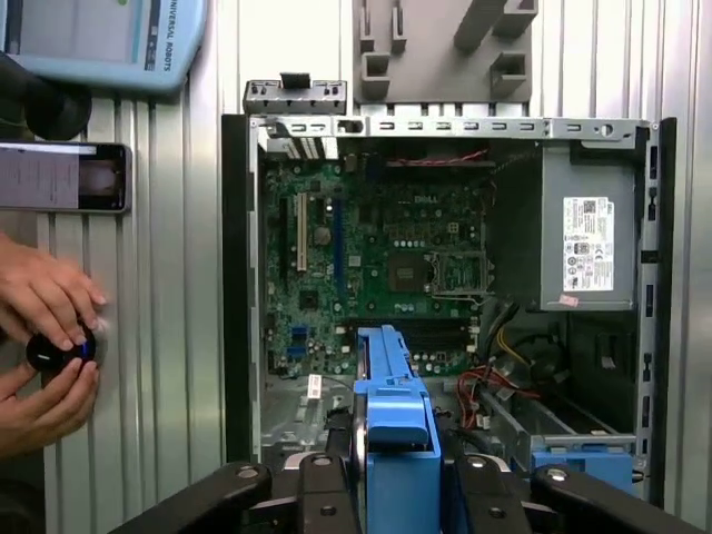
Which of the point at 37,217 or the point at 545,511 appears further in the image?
the point at 37,217

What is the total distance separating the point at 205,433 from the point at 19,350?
0.234 m

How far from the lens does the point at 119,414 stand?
0.522 metres

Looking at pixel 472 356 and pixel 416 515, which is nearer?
pixel 416 515

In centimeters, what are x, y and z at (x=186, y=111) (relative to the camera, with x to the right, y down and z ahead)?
(-19.6, -18.6, 50.6)

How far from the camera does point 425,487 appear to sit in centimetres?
11.8

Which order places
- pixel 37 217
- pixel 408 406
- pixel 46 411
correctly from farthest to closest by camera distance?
pixel 37 217 > pixel 46 411 > pixel 408 406

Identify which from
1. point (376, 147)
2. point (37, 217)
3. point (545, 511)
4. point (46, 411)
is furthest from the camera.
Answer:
point (37, 217)

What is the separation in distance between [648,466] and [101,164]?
617 mm

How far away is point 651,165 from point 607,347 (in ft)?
0.502

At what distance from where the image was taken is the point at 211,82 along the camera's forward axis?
505 millimetres

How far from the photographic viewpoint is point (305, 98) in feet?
1.234

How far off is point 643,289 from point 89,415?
59.3 cm

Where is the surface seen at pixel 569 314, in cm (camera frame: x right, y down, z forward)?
(25.0, 4.9, 51.2)

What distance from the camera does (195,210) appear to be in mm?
511

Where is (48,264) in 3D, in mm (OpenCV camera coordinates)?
(-339, -9, 480)

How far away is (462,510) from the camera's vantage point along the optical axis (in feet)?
0.316

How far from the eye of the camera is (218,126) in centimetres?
50.8

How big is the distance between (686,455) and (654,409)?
0.860ft

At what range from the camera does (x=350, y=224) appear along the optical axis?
0.496 meters

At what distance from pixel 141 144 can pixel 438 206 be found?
0.350 m

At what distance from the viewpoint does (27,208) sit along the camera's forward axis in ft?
1.640

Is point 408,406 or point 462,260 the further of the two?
point 462,260
